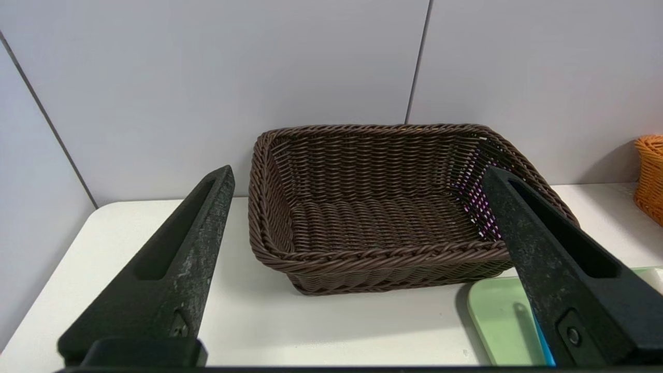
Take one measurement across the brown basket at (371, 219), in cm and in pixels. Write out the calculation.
Actual span: about 18.8 cm
Edges: (407, 126), (415, 287)
Span in the image = sqrt((415 - 407)^2 + (287 - 126)^2) = 161 px
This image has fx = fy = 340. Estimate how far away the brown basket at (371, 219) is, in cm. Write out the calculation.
Distance = focal length * actual span / span in the image = 340 * 18.8 / 161 = 39.7 cm
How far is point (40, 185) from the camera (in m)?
0.359
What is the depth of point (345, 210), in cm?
43.3
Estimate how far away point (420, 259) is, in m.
0.274
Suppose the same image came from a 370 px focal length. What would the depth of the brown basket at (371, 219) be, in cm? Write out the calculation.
Distance = focal length * actual span / span in the image = 370 * 18.8 / 161 = 43.2 cm
